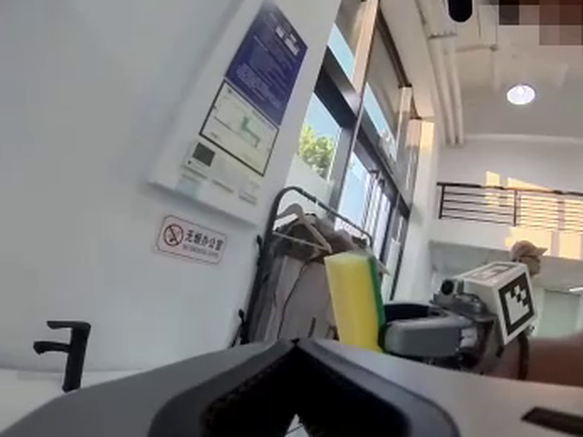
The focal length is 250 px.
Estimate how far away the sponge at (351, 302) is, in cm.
22.6
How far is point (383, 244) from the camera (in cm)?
342.3
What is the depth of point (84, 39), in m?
0.458
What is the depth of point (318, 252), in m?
1.088
